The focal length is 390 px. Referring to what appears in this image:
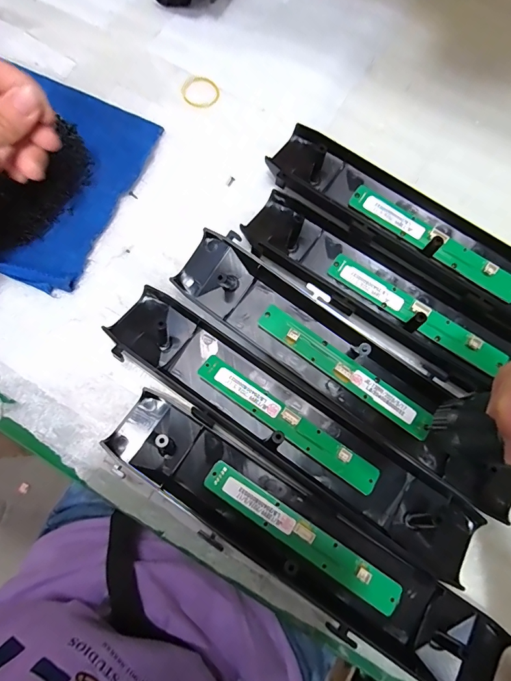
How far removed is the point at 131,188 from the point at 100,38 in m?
0.155

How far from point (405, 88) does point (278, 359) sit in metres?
0.257

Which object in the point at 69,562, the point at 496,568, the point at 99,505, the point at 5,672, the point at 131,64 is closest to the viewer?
the point at 5,672

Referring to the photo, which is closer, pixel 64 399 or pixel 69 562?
pixel 64 399

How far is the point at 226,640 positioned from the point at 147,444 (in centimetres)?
19.9

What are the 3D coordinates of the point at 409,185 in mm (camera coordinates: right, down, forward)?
(123, -124, 315)

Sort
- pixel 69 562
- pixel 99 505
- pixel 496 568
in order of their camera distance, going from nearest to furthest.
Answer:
pixel 496 568 → pixel 69 562 → pixel 99 505

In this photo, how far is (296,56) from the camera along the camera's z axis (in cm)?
33.7

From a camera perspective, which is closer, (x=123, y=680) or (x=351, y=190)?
(x=123, y=680)

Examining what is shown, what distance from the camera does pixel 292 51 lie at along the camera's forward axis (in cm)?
33.9

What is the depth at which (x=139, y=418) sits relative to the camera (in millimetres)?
272

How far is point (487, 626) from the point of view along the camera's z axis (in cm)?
24.6

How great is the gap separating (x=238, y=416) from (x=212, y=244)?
0.125m

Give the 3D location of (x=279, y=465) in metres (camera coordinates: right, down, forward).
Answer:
(0.016, 0.086, 0.272)

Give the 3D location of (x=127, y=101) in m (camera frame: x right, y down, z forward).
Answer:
(-0.110, -0.206, 0.340)

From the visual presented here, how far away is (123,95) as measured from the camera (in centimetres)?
34.1

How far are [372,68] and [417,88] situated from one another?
0.135 feet

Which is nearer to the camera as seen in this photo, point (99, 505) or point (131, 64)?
point (131, 64)

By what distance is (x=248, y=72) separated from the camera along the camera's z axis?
33.7 centimetres

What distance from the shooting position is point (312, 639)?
43.2cm

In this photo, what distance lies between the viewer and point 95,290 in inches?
11.94

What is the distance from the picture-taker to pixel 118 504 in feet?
0.900

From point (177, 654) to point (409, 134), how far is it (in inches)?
16.84
